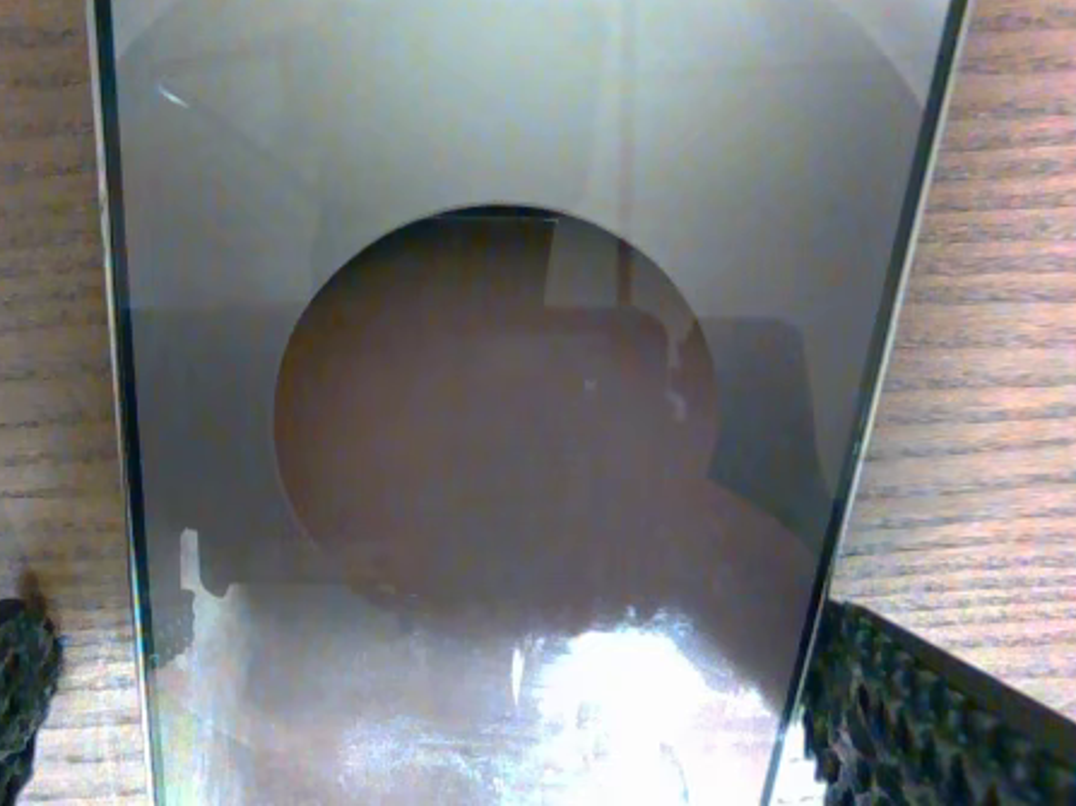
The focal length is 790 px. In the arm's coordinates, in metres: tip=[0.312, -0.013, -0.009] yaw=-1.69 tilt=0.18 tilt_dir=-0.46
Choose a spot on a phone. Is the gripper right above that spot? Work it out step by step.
Phone: at (528, 301)
Going straight down, the gripper lands at: (427, 648)
Offset right in the picture ≈ 0.011 m
Offset up in the picture ≈ 0.043 m
Picture right, in the arm's axes = (cos(yaw), sin(yaw)) = (cos(-1.69), sin(-1.69)) = (-0.119, -0.993)
Picture up, in the arm's axes = (-sin(yaw), cos(yaw)) = (0.993, -0.119)
Move = offset right × picture right + offset up × picture up = 0.011 × (-0.119, -0.993) + 0.043 × (0.993, -0.119) = (0.041, -0.016) m
Target = tip + move = (0.312, -0.013) + (0.041, -0.016) = (0.353, -0.029) m
Distance to move = √(0.041² + (-0.016)²) = 0.044 m
Lined up (within 0.02 m)? 0.044 ≥ 0.02, so no
